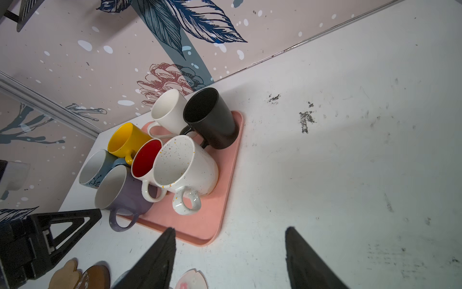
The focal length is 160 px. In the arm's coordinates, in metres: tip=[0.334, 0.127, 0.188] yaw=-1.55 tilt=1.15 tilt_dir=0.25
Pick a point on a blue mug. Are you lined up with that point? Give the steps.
Blue mug: at (103, 164)
Spot straight below the gripper: (287, 253)
Offset right in the image ≈ -0.338 m
Offset up in the image ≈ 0.161 m
Image right, in the arm's axes = (cos(yaw), sin(yaw)) = (cos(-1.55), sin(-1.55)) = (0.021, -1.000)
Image up, in the arm's axes = (-sin(yaw), cos(yaw)) = (1.000, 0.021)
Move = offset right × image right + offset up × image up = -0.338 × (0.021, -1.000) + 0.161 × (1.000, 0.021) = (0.154, 0.341) m
Target = tip + move = (0.334, 0.127) + (0.154, 0.341) = (0.488, 0.468) m
Length of the move = √(0.154² + 0.341²) = 0.374 m
Lined up (within 0.02 m)? 0.374 ≥ 0.02, so no
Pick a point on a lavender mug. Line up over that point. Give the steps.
Lavender mug: at (119, 198)
Spot straight below the gripper: (287, 253)
Offset right in the image ≈ -0.277 m
Offset up in the image ≈ 0.090 m
Image right, in the arm's axes = (cos(yaw), sin(yaw)) = (cos(-1.55), sin(-1.55)) = (0.021, -1.000)
Image up, in the arm's axes = (-sin(yaw), cos(yaw)) = (1.000, 0.021)
Move = offset right × image right + offset up × image up = -0.277 × (0.021, -1.000) + 0.090 × (1.000, 0.021) = (0.084, 0.279) m
Target = tip + move = (0.334, 0.127) + (0.084, 0.279) = (0.418, 0.406) m
Length of the move = √(0.084² + 0.279²) = 0.291 m
Lined up before the move (within 0.02 m)? 0.291 ≥ 0.02, so no
